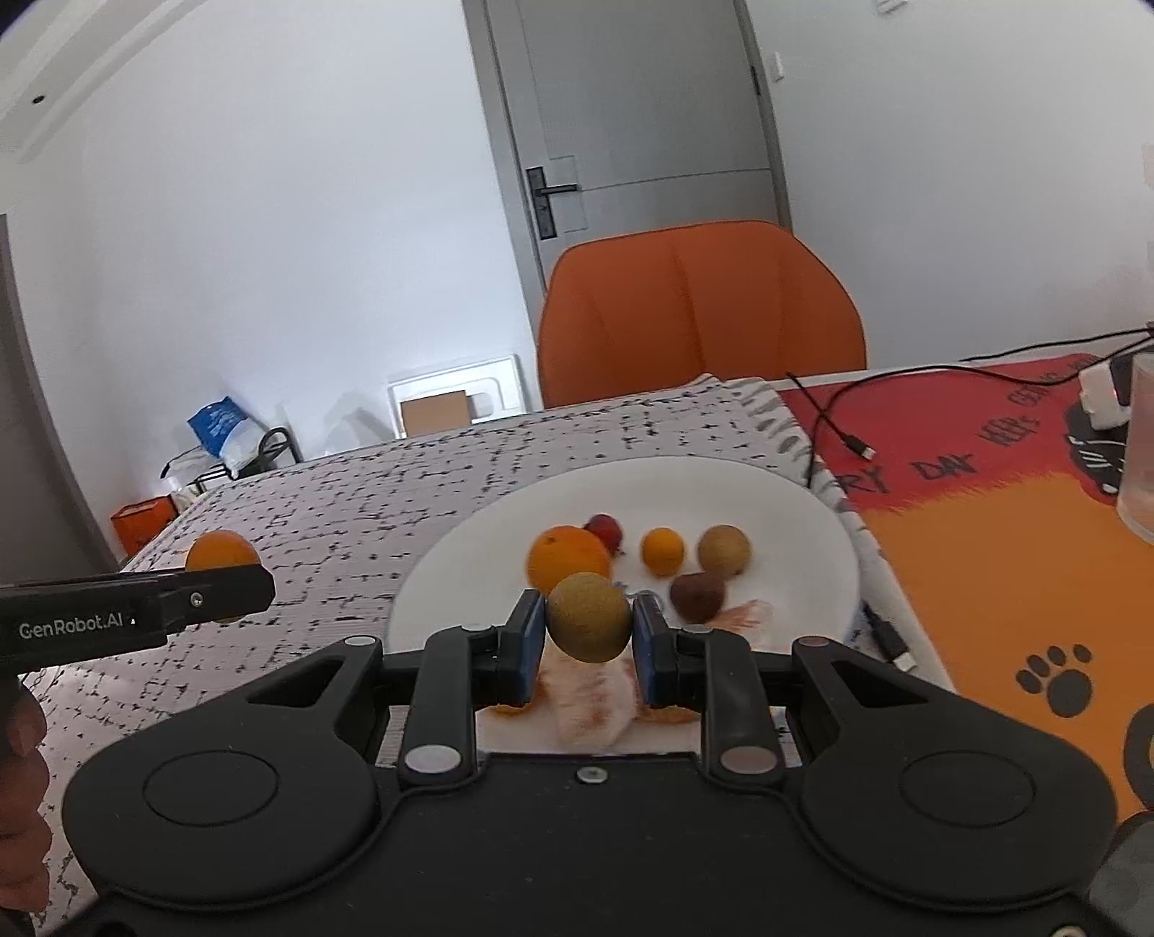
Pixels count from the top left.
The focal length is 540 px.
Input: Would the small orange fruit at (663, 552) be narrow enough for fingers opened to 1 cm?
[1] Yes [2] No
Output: 2
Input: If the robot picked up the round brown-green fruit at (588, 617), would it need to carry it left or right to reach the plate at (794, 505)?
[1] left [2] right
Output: 2
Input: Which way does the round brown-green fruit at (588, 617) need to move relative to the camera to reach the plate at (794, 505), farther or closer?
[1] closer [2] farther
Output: 2
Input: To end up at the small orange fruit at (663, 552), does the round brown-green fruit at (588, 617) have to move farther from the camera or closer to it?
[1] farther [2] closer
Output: 1
